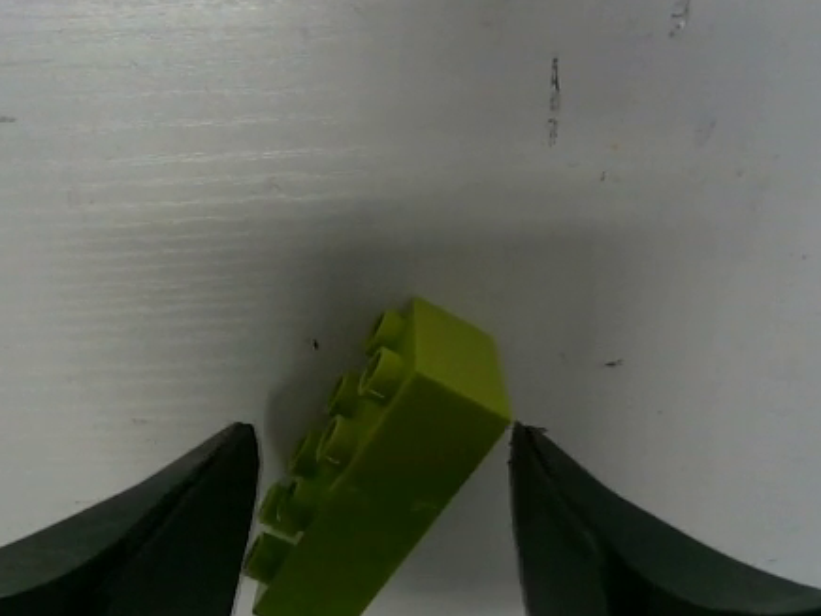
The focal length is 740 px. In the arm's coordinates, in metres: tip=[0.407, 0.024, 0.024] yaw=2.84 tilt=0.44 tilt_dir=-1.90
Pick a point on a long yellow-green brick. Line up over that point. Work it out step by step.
Long yellow-green brick: pixel (377, 502)
Spot straight below the gripper: (383, 443)
Offset right in the picture ≈ 0.000 m
Offset up in the picture ≈ 0.000 m
Picture right, in the arm's axes = (cos(yaw), sin(yaw)) = (cos(2.84), sin(2.84)) = (-0.955, 0.297)
Picture up, in the arm's axes = (-sin(yaw), cos(yaw)) = (-0.297, -0.955)
Move = offset right · picture right + offset up · picture up = 0.000 · (-0.955, 0.297) + 0.000 · (-0.297, -0.955) = (0.000, 0.000) m
Goal = tip + move = (0.407, 0.024) + (0.000, 0.000) = (0.407, 0.024) m
Length of the move = √(0.000² + 0.000²) = 0.000 m
Already lined up (within 0.02 m)? 0.000 < 0.02, so yes
